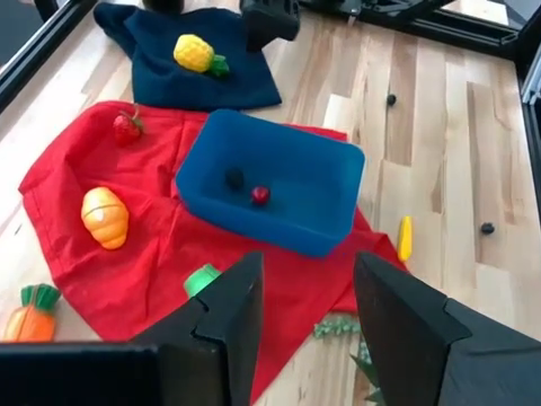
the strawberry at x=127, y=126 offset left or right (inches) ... left: 8.0
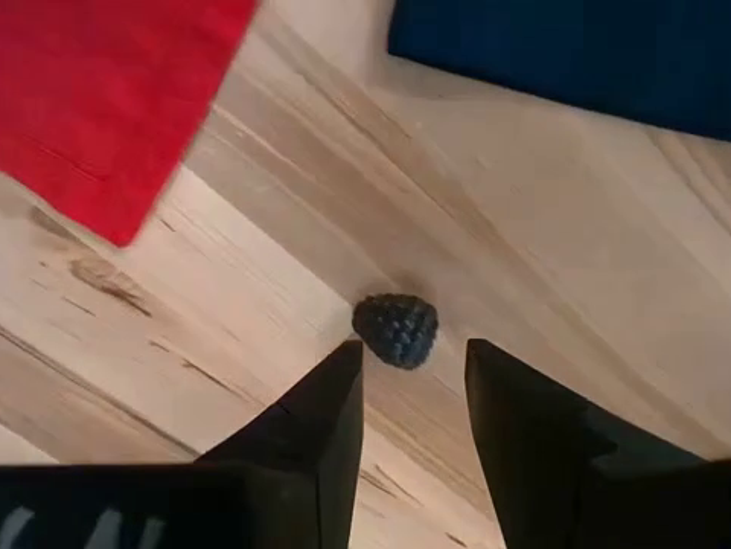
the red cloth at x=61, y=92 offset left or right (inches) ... left: 4.0
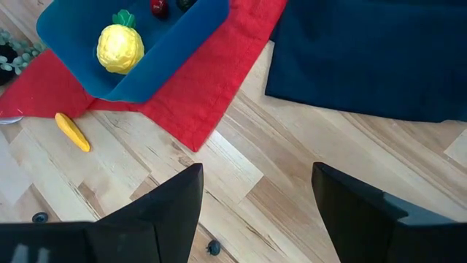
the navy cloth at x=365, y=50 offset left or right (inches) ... right: 4.8
